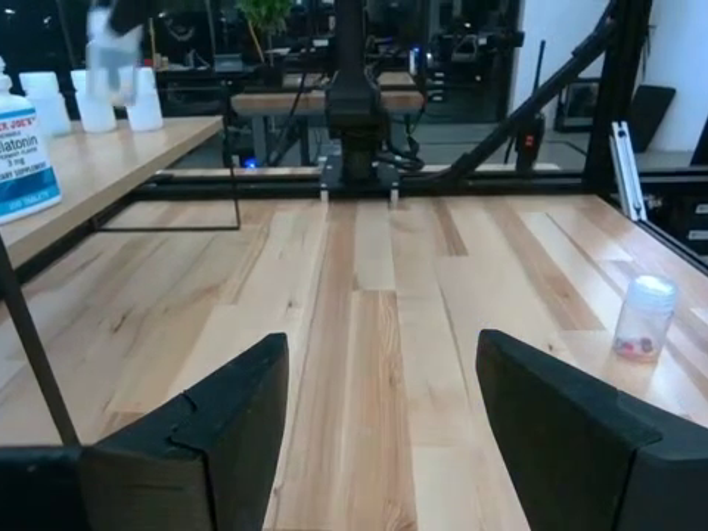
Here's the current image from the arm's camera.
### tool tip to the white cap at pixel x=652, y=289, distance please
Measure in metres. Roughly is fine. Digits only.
0.33

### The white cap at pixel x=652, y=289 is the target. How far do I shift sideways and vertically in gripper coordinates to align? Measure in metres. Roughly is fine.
right 0.22, down 0.08

